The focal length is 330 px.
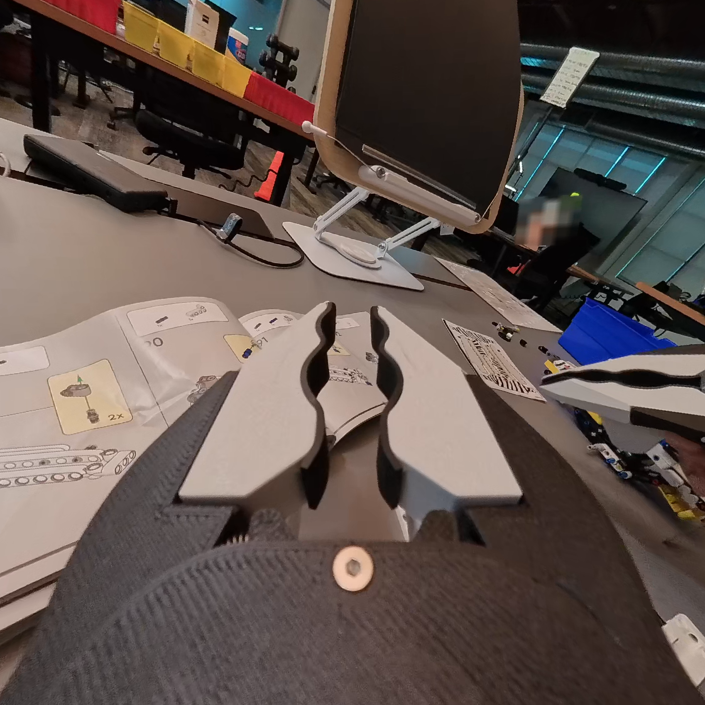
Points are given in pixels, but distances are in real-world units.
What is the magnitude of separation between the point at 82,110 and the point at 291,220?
12.215ft

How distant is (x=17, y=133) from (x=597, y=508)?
0.602 meters

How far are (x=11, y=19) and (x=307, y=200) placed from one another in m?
2.556

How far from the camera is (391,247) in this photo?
58.9cm

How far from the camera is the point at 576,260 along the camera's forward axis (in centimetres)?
241.5

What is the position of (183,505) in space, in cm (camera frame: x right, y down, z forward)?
(-3.1, 2.8, 6.5)

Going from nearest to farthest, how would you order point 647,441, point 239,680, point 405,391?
1. point 239,680
2. point 405,391
3. point 647,441

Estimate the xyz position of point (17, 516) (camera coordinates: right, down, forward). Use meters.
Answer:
(-0.116, 0.057, 0.122)

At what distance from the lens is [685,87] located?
3.654 meters

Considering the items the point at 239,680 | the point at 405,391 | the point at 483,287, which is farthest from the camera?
the point at 483,287

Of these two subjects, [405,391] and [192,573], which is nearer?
[192,573]

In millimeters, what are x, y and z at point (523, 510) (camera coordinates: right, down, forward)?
(32, 29, 63)

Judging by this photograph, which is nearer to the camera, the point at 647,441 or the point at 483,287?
the point at 647,441

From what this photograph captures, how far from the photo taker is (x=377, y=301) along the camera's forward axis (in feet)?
1.471

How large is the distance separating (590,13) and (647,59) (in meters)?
0.892

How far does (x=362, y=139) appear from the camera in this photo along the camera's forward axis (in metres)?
0.352

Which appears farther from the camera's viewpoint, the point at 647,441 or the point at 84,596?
the point at 647,441

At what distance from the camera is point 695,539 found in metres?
0.320

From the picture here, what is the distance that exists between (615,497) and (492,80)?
0.527 m

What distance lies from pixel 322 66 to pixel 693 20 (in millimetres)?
5442

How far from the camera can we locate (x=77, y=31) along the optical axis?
1.106 meters

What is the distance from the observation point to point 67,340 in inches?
7.28

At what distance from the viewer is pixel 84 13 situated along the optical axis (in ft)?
3.487
